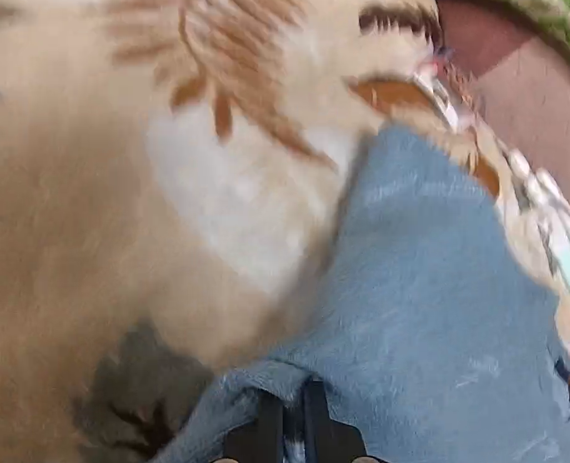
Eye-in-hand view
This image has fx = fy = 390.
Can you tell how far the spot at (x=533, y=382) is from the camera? ~222 millimeters.
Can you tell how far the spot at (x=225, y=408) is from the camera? ~99 millimeters.
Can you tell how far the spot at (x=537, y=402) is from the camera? ~219 millimeters.
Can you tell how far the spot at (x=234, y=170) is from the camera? ~149 millimeters.
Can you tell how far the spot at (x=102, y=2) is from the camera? ~142 millimeters.
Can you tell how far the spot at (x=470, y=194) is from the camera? ~222 millimeters.
